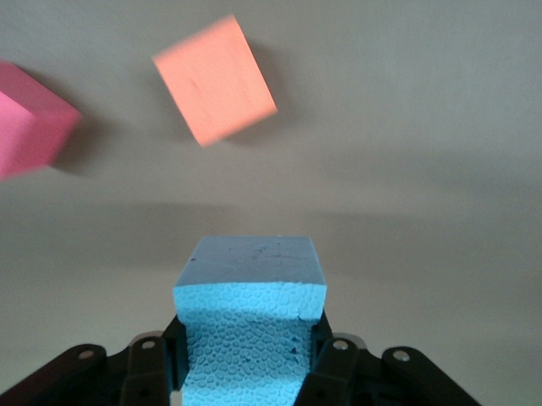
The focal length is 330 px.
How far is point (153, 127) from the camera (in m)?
0.280
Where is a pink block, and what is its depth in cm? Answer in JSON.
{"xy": [38, 122], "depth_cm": 23.1}
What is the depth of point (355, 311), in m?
0.343
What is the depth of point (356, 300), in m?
0.339
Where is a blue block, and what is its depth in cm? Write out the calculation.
Position in the image: (249, 293)
Edges: (180, 320), (317, 320)
Span in pixels = 317 − 180 = 137 px
True span ≈ 5.6 cm
Distance = focal length × true span ÷ span in pixels = 330 × 5.6 ÷ 137 = 13.5 cm
